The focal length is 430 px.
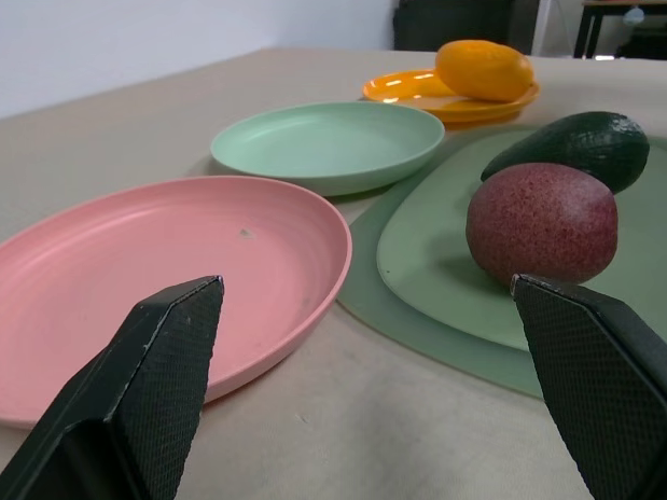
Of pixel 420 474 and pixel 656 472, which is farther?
pixel 420 474

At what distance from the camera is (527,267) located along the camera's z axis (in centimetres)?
18.1

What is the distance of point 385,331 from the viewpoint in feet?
0.609

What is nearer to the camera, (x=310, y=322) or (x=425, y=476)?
(x=425, y=476)

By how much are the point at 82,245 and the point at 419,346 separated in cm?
21.0

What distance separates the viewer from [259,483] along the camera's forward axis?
13.2 centimetres

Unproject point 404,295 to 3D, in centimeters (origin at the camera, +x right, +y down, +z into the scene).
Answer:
(3.3, 2.2, 20.0)

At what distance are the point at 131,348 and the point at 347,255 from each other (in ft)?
0.444

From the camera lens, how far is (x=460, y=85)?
0.483 meters

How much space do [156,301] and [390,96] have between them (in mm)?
485

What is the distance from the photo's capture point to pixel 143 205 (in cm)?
28.6

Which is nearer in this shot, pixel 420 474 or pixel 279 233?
pixel 420 474

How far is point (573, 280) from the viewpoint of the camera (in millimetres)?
181

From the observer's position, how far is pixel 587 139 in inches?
9.41

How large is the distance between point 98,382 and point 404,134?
1.147 feet

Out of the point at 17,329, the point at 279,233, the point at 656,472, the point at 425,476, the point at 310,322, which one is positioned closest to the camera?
the point at 656,472

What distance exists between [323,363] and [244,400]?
3.4cm

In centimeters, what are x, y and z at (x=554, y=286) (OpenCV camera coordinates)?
(4.5, 0.7, 8.7)

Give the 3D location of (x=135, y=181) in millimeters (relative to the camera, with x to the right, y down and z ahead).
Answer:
(-164, -57, 349)

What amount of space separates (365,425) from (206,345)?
0.080 m

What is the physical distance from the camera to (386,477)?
0.430ft

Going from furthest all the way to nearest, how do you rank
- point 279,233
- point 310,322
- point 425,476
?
point 279,233, point 310,322, point 425,476

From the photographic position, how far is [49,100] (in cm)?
61.6
